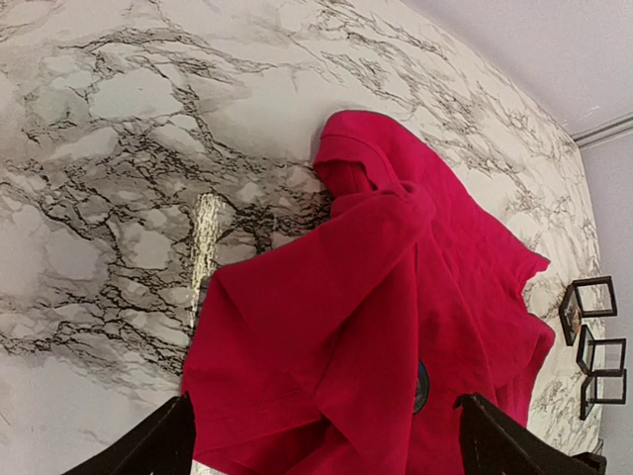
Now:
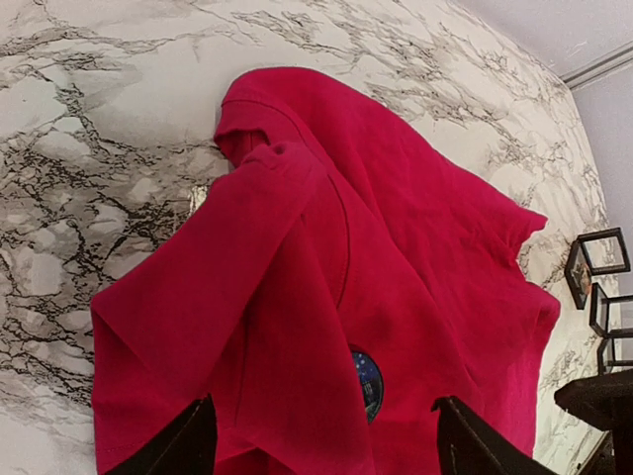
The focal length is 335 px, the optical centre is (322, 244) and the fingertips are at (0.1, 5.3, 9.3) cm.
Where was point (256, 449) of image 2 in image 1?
[321, 421]
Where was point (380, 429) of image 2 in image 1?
[415, 414]
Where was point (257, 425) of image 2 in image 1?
[331, 400]
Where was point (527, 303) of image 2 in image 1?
[529, 328]
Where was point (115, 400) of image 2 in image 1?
[208, 369]
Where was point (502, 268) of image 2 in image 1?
[510, 299]
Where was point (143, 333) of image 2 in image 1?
[265, 309]
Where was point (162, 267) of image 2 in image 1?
[291, 259]
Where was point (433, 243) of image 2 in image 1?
[462, 271]
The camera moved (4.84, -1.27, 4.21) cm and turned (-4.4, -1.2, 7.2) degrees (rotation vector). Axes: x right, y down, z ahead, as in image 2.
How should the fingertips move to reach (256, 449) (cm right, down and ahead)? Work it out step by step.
Match in image 1: (321, 421)
Lens distortion: too large to triangulate
Estimated depth ≈ 14.3 cm
Right of the camera ≈ -3.3 cm
Down from the camera ≈ 10.2 cm
Offset = (right, down, depth) − fingertips = (-3.3, 10.2, 14.3) − (0.1, 5.3, 9.3) = (-3.4, 4.9, 5.0) cm
Is that point where the fingertips would close? no
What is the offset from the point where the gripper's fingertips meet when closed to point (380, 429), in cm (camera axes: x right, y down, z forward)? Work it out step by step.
Match in image 1: (415, 414)
Lens distortion: too large to triangulate
Estimated depth ≈ 16.8 cm
Right of the camera ≈ 3.3 cm
Down from the camera ≈ 10.5 cm
Offset = (right, down, depth) − fingertips = (3.3, 10.5, 16.8) − (0.1, 5.3, 9.3) = (3.2, 5.2, 7.5) cm
Is that point where the fingertips would close? no
